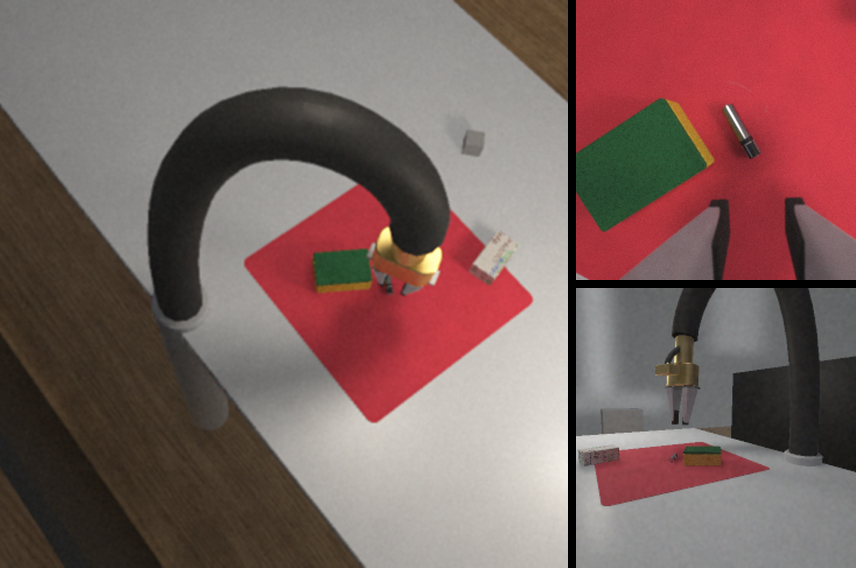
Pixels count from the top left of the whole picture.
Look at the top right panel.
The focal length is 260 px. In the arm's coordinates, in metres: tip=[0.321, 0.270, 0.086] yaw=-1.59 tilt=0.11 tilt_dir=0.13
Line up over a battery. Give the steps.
Battery: pixel (741, 131)
Going straight down, the gripper lands at: (757, 180)
Gap right in the picture ≈ -0.011 m
Gap up in the picture ≈ 0.040 m
Picture right, in the arm's axes = (cos(yaw), sin(yaw)) = (cos(-1.59), sin(-1.59)) = (-0.019, -1.000)
Picture up, in the arm's axes = (-sin(yaw), cos(yaw)) = (1.000, -0.019)
Move = gap right × picture right + gap up × picture up = -0.011 × (-0.019, -1.000) + 0.040 × (1.000, -0.019) = (0.040, 0.010) m
Target = tip + move = (0.321, 0.270) + (0.040, 0.010) = (0.361, 0.280) m
Length of the move = √(0.040² + 0.010²) = 0.041 m
Lined up before the move (within 0.02 m)? 0.041 ≥ 0.02, so no
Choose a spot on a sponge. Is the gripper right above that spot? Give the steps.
Sponge: pixel (636, 162)
Going straight down, the gripper lands at: (757, 180)
Gap right in the picture ≈ -0.080 m
Gap up in the picture ≈ 0.021 m
Picture right, in the arm's axes = (cos(yaw), sin(yaw)) = (cos(-1.59), sin(-1.59)) = (-0.019, -1.000)
Picture up, in the arm's axes = (-sin(yaw), cos(yaw)) = (1.000, -0.019)
Move = gap right × picture right + gap up × picture up = -0.080 × (-0.019, -1.000) + 0.021 × (1.000, -0.019) = (0.023, 0.080) m
Target = tip + move = (0.321, 0.270) + (0.023, 0.080) = (0.344, 0.350) m
Length of the move = √(0.023² + 0.080²) = 0.083 m
Lined up (within 0.02 m)? 0.083 ≥ 0.02, so no
